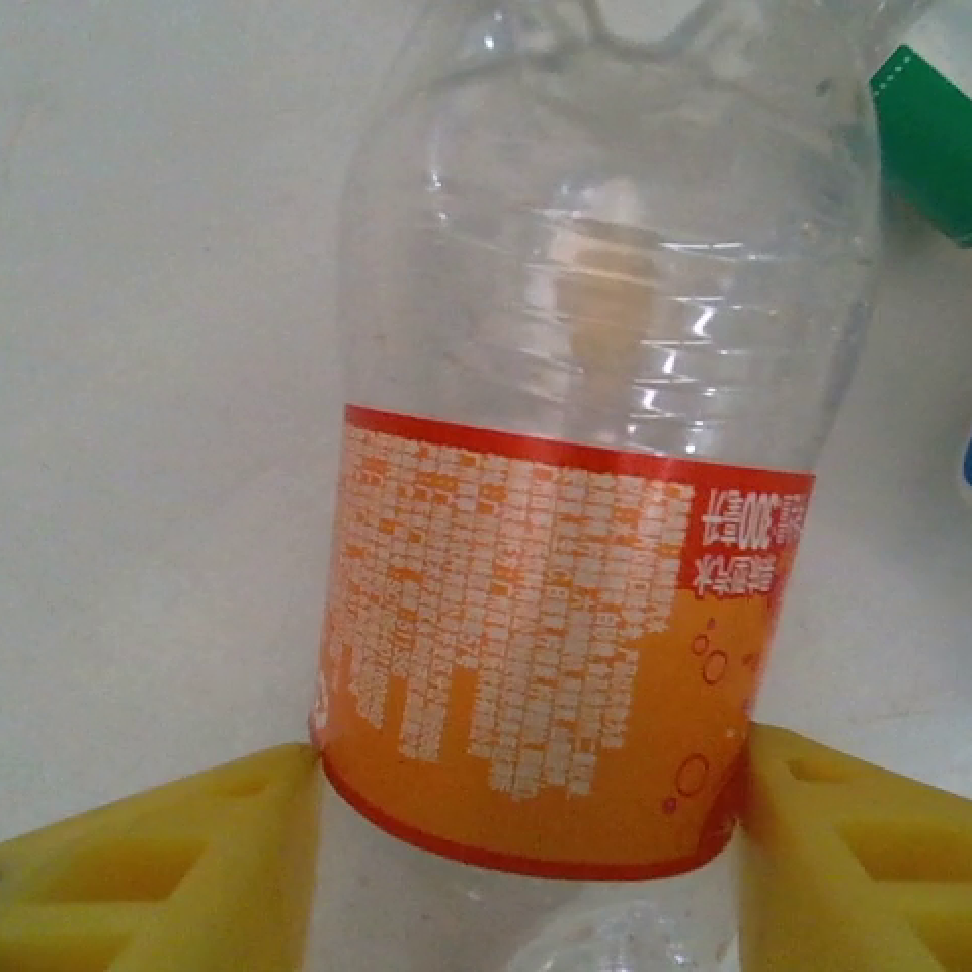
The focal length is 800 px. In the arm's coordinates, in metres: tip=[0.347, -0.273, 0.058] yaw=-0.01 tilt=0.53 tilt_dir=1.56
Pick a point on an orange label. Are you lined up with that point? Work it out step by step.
Orange label: pixel (570, 610)
Spot straight below the gripper: (522, 781)
Error right in the image ~ 0.005 m
Error up in the image ~ 0.022 m
Image right, in the arm's axes = (cos(yaw), sin(yaw)) = (cos(-0.01), sin(-0.01)) = (1.000, -0.010)
Image up, in the arm's axes = (-sin(yaw), cos(yaw)) = (0.010, 1.000)
Move = error right * image right + error up * image up = 0.005 * (1.000, -0.010) + 0.022 * (0.010, 1.000) = (0.005, 0.022) m
Goal = tip + move = (0.347, -0.273) + (0.005, 0.022) = (0.352, -0.251) m
Length of the move = sqrt(0.005**2 + 0.022**2) = 0.023 m
Lined up (within 0.02 m)? 0.023 >= 0.02, so no
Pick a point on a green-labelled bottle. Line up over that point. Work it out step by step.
Green-labelled bottle: pixel (964, 142)
Spot straight below the gripper: (522, 781)
Error right in the image ~ 0.062 m
Error up in the image ~ 0.083 m
Image right, in the arm's axes = (cos(yaw), sin(yaw)) = (cos(-0.01), sin(-0.01)) = (1.000, -0.010)
Image up, in the arm's axes = (-sin(yaw), cos(yaw)) = (0.010, 1.000)
Move = error right * image right + error up * image up = 0.062 * (1.000, -0.010) + 0.083 * (0.010, 1.000) = (0.063, 0.082) m
Goal = tip + move = (0.347, -0.273) + (0.063, 0.082) = (0.410, -0.191) m
Length of the move = sqrt(0.063**2 + 0.082**2) = 0.103 m
Already lined up (within 0.02 m)? 0.103 >= 0.02, so no
